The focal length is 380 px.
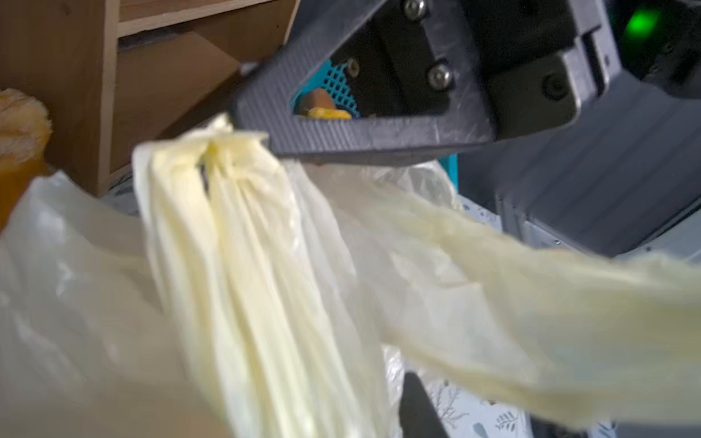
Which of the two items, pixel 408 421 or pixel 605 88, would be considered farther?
pixel 605 88

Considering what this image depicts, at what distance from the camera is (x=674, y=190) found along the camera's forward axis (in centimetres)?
64.7

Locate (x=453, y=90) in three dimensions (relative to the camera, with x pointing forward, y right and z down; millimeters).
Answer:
(113, 31, -37)

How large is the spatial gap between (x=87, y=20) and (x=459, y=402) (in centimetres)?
45.8

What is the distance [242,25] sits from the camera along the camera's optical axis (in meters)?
0.56

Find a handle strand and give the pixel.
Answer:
(282, 308)

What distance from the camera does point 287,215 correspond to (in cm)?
8.3

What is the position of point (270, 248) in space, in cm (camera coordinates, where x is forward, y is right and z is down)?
(7.8, -1.6, 0.5)

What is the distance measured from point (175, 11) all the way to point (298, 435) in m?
0.35

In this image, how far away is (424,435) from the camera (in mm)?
78

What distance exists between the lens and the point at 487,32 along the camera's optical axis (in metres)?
0.12

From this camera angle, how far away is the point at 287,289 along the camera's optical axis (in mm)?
76

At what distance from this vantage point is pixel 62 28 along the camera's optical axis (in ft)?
0.91

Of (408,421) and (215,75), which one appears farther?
(215,75)

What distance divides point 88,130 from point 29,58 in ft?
0.23

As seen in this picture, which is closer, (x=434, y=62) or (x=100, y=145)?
(x=434, y=62)

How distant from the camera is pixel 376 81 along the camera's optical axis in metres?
0.13

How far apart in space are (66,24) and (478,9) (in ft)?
1.01
